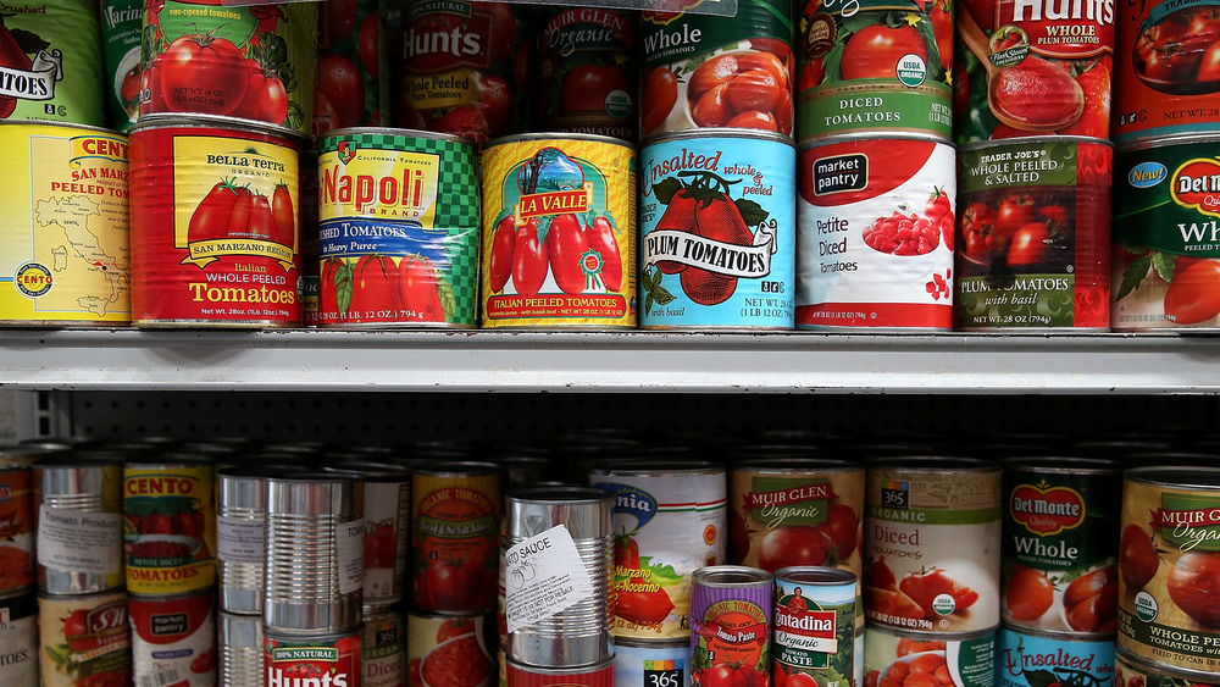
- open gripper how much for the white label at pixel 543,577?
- 6.6 cm.
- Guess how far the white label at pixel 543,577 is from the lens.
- 73.1 cm.
